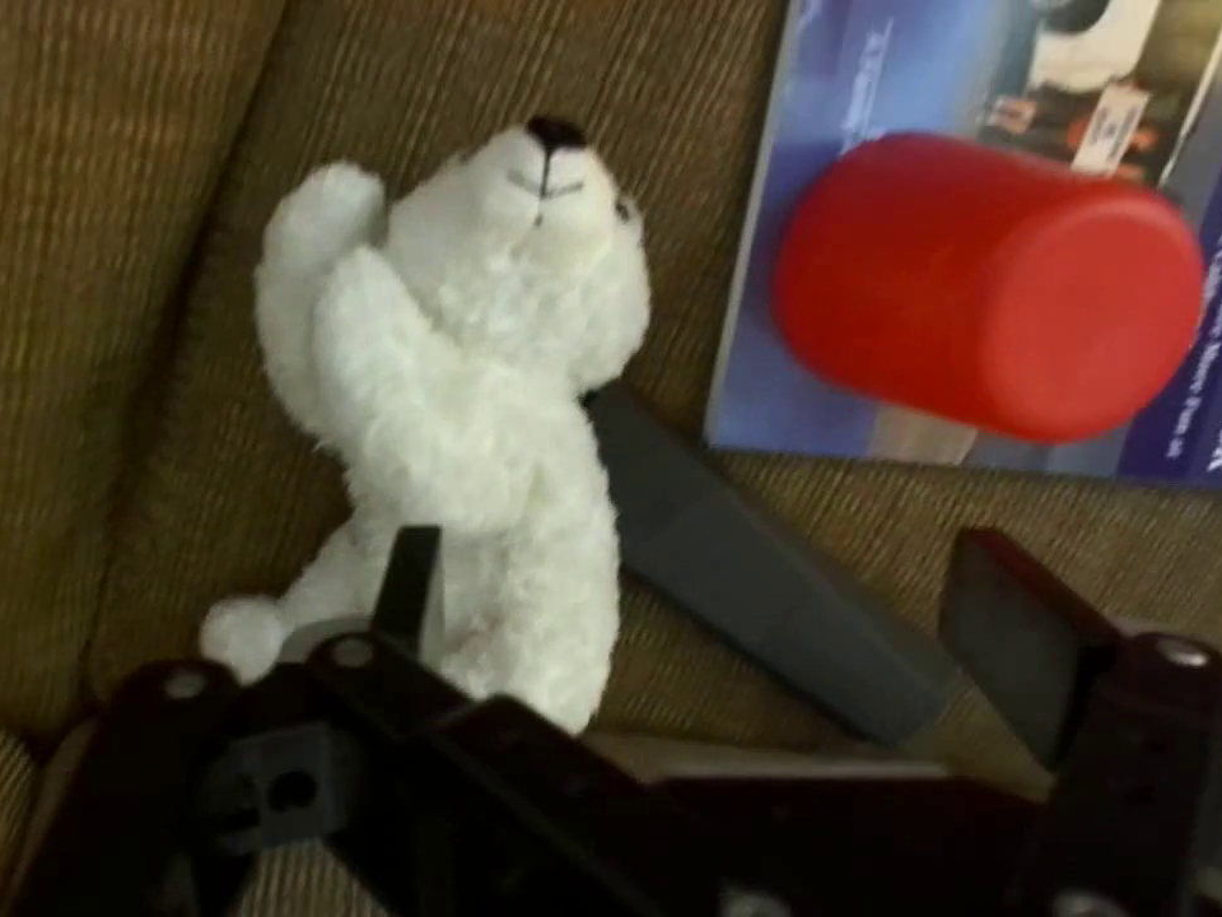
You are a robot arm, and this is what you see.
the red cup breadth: 6.4 centimetres
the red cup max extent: 10.2 centimetres
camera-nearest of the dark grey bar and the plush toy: the plush toy
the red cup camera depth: 20.1 centimetres
